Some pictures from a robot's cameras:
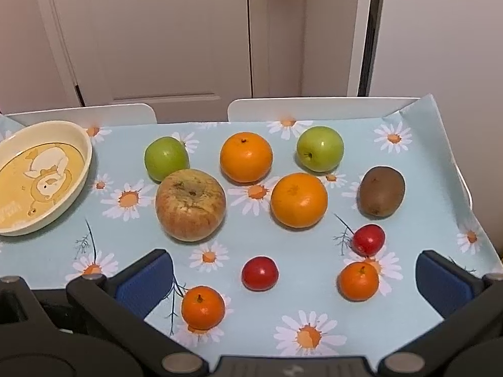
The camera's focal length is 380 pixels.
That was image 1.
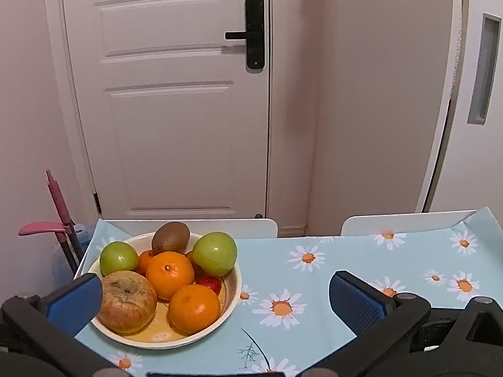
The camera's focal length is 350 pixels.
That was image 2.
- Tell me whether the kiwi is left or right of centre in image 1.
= right
